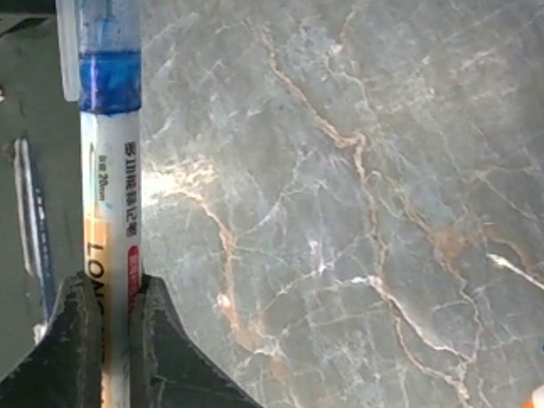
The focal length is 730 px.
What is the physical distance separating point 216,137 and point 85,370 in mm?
209

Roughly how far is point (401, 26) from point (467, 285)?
0.09 meters

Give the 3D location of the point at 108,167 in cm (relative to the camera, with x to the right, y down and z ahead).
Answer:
(-3.0, -0.7, 13.0)

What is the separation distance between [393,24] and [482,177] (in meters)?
0.06

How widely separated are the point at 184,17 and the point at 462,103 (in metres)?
0.12

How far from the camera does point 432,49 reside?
246mm

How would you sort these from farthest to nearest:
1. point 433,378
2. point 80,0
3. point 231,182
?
point 231,182 → point 433,378 → point 80,0

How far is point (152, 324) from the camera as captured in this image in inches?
4.41

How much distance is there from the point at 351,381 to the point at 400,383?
1.8cm

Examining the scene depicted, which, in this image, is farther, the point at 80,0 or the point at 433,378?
the point at 433,378

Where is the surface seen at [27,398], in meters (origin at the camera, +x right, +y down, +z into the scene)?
(-0.028, 0.023, 0.081)

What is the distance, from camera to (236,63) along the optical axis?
0.29 m

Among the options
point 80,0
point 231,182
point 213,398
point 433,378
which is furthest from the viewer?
point 231,182

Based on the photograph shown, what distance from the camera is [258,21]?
0.932 ft

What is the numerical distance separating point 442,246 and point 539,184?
0.03 metres

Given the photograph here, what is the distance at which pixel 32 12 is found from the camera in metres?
0.13

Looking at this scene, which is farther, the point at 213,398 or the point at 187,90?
the point at 187,90

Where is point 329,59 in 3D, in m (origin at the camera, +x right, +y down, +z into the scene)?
(0.019, -0.051, 0.267)

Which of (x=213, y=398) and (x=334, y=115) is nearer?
(x=213, y=398)

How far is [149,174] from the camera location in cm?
31.7

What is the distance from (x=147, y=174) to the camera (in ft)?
1.04

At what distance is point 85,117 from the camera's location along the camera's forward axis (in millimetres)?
130

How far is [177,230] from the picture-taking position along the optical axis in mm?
307
